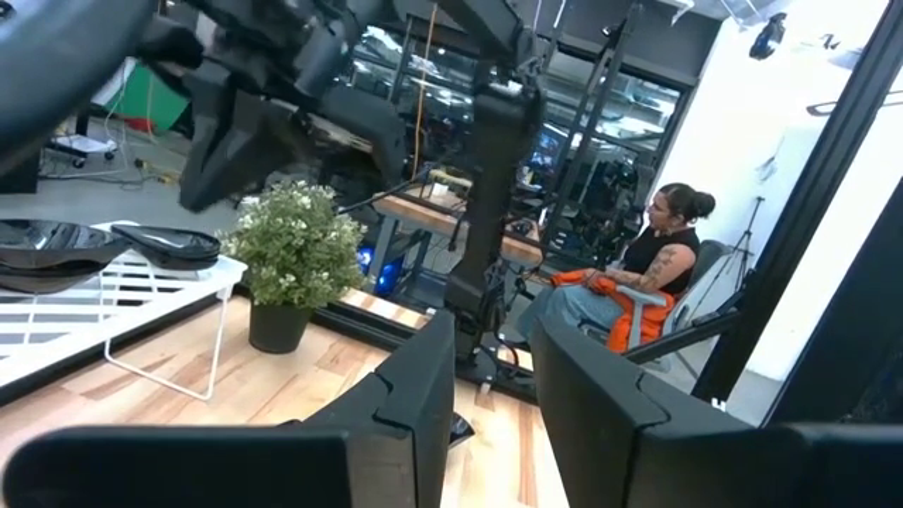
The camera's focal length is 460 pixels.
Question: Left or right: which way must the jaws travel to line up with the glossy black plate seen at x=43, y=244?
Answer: Left

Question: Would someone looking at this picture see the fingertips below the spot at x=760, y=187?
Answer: Yes

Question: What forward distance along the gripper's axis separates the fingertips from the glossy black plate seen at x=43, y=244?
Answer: 20.0 cm

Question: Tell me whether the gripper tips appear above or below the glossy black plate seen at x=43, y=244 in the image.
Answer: Below

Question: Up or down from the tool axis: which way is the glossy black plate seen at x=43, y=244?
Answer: Down

